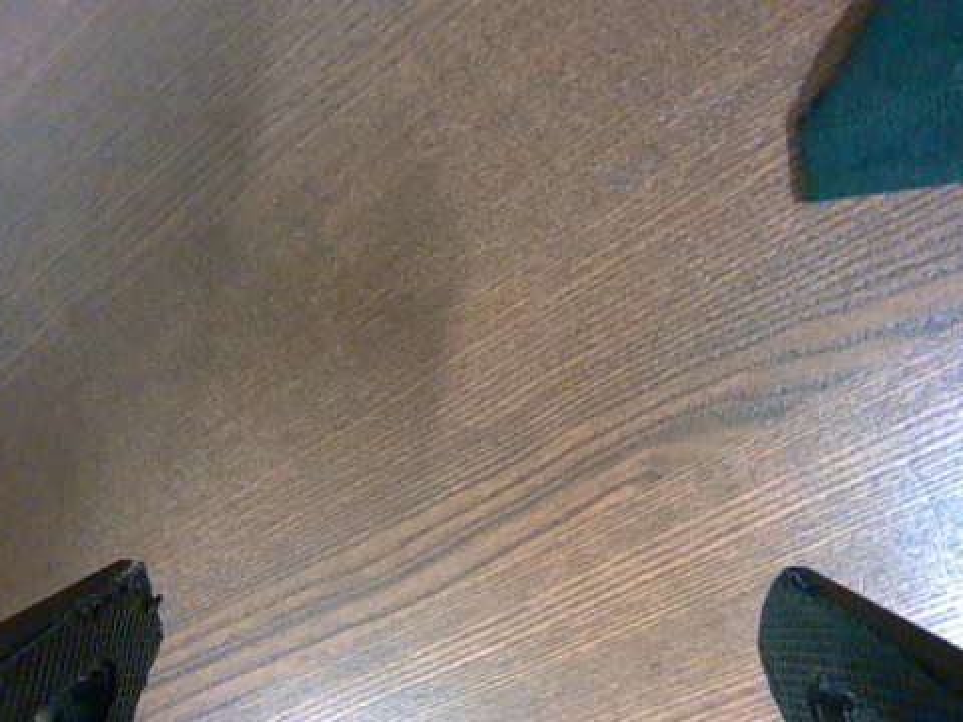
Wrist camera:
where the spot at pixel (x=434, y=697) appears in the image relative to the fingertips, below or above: below
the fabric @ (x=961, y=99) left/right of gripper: right
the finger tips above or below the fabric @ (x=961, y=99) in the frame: below
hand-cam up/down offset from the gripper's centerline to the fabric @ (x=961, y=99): 0.062 meters up
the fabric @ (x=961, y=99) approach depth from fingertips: 0.125 meters
